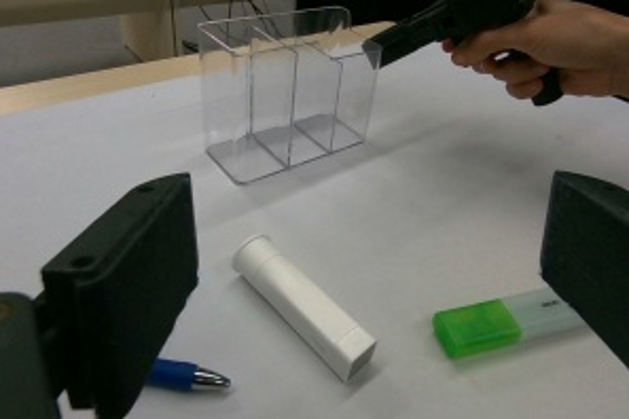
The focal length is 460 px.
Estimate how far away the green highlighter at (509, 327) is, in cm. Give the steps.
Actual size: about 2.4 cm
Edge pixels: (503, 299), (513, 344)
Size in the image = sqrt((513 - 503)^2 + (344 - 299)^2) = 46 px
Depth = focal length * actual size / size in the image = 460 * 2.4 / 46 = 24.0 cm
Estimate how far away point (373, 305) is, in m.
0.259
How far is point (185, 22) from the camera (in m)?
2.172
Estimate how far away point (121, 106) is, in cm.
40.7
